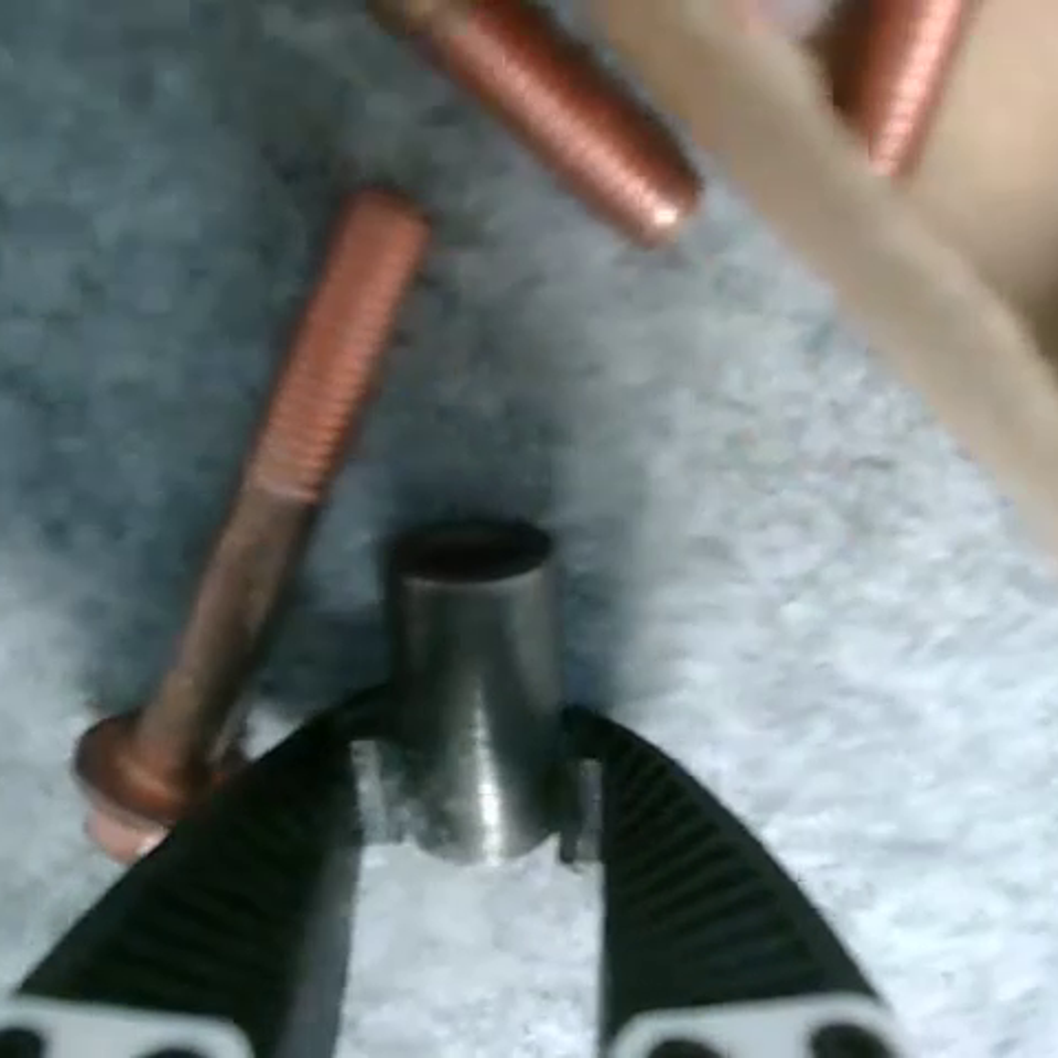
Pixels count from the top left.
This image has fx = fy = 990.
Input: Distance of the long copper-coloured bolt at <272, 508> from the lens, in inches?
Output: 4.0 inches
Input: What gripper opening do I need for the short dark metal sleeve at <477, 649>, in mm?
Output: 18 millimeters
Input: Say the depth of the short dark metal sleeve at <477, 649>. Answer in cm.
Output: 9.7 centimeters
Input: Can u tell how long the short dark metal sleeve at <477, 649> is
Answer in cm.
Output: 3.6 centimeters
